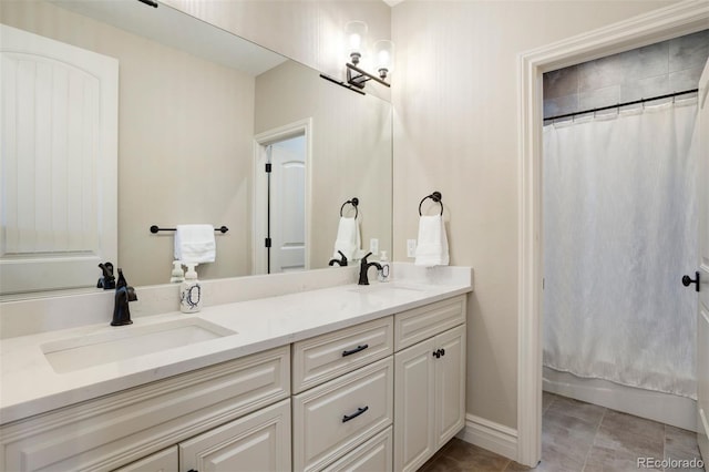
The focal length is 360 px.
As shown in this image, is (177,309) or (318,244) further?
(318,244)

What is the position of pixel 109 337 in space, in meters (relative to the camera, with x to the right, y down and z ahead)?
(-0.74, 0.31, 1.10)

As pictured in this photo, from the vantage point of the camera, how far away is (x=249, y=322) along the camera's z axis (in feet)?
3.95

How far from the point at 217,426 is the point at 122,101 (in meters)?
1.10

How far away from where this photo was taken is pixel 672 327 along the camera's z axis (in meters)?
2.19

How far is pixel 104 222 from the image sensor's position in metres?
1.23

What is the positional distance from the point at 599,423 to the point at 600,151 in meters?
1.71

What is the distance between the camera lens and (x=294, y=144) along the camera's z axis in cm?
183

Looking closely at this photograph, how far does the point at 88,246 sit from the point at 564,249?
2.71 meters

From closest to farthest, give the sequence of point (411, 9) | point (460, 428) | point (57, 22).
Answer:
1. point (57, 22)
2. point (460, 428)
3. point (411, 9)

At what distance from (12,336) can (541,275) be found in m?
2.07

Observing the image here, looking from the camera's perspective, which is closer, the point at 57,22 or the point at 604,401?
the point at 57,22

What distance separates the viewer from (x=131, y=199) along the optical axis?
1.28m

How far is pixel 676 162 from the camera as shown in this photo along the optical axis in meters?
2.17

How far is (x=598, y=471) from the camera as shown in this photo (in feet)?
5.78

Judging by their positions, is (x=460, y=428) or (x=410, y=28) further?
(x=410, y=28)

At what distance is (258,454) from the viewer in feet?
3.29

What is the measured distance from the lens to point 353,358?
130 cm

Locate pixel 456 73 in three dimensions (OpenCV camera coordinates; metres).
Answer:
(0.58, -0.92, 2.08)

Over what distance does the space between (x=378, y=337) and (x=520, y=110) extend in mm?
1329

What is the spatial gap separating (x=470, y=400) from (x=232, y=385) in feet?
5.00

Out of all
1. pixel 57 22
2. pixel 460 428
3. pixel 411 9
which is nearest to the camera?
pixel 57 22

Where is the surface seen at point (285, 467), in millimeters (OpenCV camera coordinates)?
(-204, 679, 1072)
